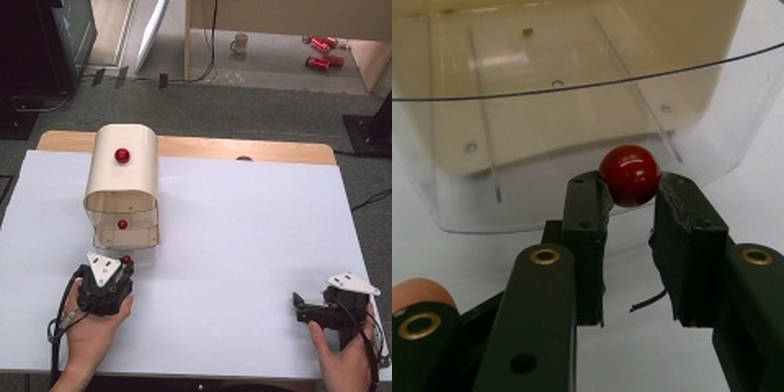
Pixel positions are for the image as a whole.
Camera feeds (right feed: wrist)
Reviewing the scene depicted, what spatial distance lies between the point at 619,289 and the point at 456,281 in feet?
0.213

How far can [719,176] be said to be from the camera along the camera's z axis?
0.170 meters

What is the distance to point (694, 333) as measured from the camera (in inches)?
5.14

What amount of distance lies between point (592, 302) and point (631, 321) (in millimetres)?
65

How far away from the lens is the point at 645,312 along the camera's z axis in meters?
0.135

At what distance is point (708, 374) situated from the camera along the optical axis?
12.3 centimetres

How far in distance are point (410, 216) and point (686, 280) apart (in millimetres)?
130

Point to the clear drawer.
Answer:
(573, 123)

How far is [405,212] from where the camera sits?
160 mm

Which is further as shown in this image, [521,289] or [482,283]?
[482,283]

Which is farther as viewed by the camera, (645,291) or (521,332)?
(645,291)

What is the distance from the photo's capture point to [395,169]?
0.175 metres

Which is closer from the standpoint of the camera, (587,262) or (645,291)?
(587,262)

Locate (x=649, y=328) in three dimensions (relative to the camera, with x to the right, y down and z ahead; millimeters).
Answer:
(23, 50, 132)

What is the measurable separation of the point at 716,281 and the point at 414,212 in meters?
0.135

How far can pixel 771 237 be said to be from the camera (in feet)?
0.507

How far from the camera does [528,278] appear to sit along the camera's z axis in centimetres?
6.4

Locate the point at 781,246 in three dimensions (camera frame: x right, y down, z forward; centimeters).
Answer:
(8.4, 2.2, 15.2)
